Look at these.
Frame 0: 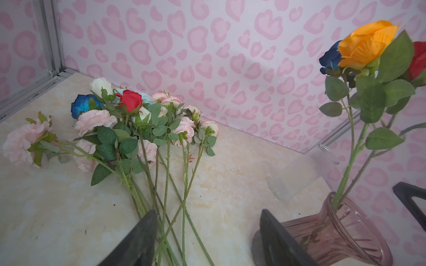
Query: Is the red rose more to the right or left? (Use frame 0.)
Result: left
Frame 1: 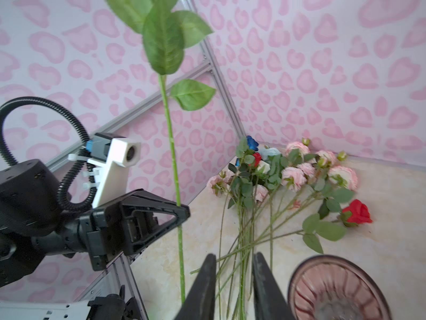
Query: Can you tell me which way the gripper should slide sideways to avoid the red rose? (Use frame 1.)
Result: left
